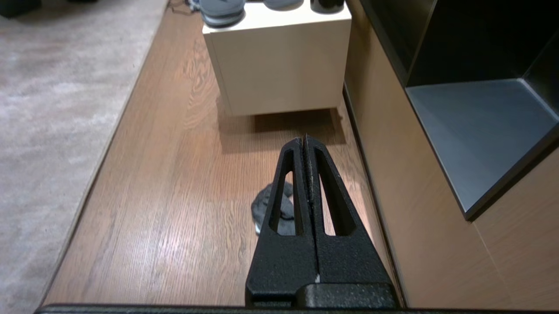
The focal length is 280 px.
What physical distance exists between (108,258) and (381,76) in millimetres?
884

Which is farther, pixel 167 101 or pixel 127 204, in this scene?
pixel 167 101

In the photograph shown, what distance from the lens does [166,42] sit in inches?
57.49

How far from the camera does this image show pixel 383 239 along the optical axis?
2.479ft

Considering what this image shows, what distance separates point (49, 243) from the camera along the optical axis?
2.648ft

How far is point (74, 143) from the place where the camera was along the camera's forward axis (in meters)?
1.051

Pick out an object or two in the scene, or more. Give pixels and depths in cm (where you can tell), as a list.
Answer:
- cloth (261, 207)
- floor (174, 174): 93.7 cm

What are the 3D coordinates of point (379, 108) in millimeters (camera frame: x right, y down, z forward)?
(267, -120, 724)

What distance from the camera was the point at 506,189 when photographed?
30.9 centimetres

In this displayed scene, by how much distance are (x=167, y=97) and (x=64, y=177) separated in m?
0.474

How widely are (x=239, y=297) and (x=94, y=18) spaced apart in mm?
1812

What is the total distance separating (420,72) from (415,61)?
3.1cm

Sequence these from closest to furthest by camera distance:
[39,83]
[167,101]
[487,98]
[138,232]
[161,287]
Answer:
[487,98] < [161,287] < [138,232] < [167,101] < [39,83]

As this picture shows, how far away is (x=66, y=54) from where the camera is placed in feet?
4.721

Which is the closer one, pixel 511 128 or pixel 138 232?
pixel 511 128

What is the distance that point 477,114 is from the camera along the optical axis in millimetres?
504

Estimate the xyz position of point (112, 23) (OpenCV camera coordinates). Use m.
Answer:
(-0.946, -0.760, 1.611)

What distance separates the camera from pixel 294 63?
789mm
